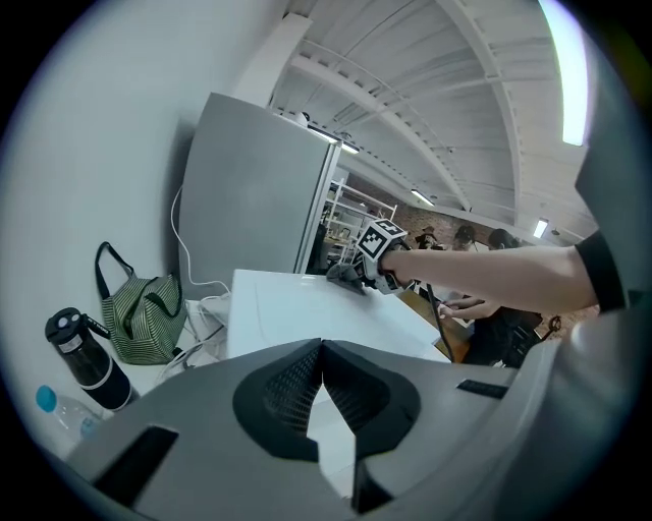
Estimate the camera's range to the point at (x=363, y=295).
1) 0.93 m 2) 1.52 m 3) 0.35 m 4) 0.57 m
3
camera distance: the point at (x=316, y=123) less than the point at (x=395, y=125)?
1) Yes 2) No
2
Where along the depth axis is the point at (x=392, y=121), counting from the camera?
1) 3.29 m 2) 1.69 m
2
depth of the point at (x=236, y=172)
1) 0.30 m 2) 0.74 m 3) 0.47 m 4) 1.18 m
3
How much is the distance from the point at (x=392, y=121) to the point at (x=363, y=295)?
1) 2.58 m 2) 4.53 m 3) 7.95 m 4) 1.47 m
1
